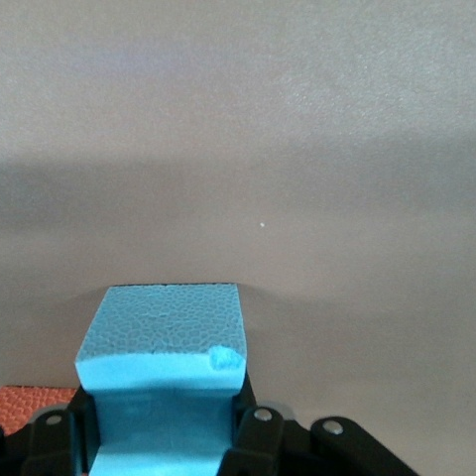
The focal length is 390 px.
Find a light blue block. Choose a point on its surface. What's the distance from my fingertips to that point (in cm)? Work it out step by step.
Where the fingertips would meet: pixel (168, 379), depth: about 16.4 cm
Light blue block: pixel (162, 361), depth: about 11.9 cm
Ahead = object depth - fingertip depth = 11.9 - 16.4 = -4.5 cm
Right of the fingertips: about 0.1 cm
Down from the fingertips: about -2.2 cm
Straight-line distance = sqrt(ahead^2 + right^2 + down^2) = sqrt((-4.5)^2 + 0.1^2 + (-2.2)^2) = 5.0 cm
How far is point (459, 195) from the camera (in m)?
0.166
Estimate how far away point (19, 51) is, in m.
0.155
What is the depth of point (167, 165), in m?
0.166
